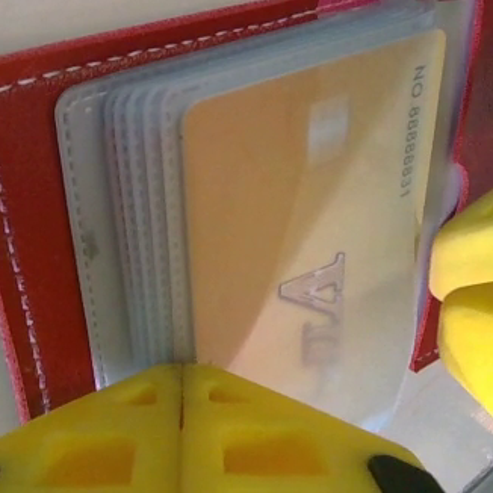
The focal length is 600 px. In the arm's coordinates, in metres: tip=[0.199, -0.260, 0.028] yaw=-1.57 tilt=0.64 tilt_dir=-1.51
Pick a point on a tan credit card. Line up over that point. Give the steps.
Tan credit card: at (304, 164)
Spot straight below the gripper: (142, 356)
Error right in the picture ≈ 0.021 m
Error up in the picture ≈ 0.035 m
Picture right, in the arm's axes = (cos(yaw), sin(yaw)) = (cos(-1.57), sin(-1.57)) = (0.001, -1.000)
Picture up, in the arm's axes = (-sin(yaw), cos(yaw)) = (1.000, 0.001)
Move = error right · picture right + error up · picture up = 0.021 · (0.001, -1.000) + 0.035 · (1.000, 0.001) = (0.035, -0.021) m
Target = tip + move = (0.199, -0.260) + (0.035, -0.021) = (0.234, -0.281) m
Distance to move = √(0.035² + (-0.021)²) = 0.041 m
Lined up already (within 0.02 m)? 0.041 ≥ 0.02, so no
